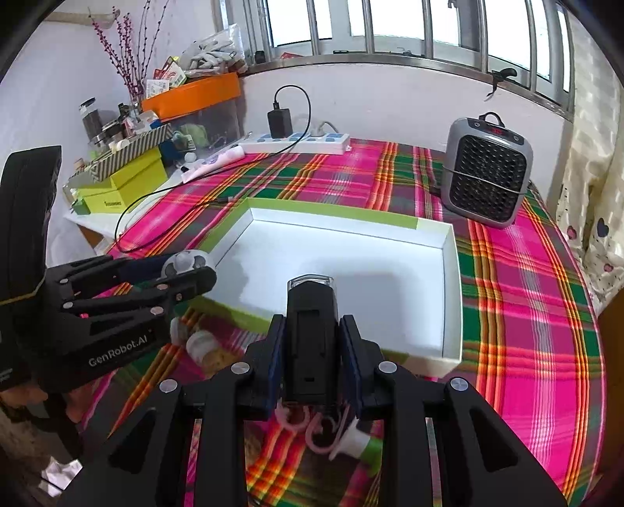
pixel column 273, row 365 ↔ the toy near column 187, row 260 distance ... 11.9 centimetres
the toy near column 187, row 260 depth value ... 16.4 centimetres
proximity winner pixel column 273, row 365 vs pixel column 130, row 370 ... pixel column 273, row 365
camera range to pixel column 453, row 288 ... 17.6 centimetres
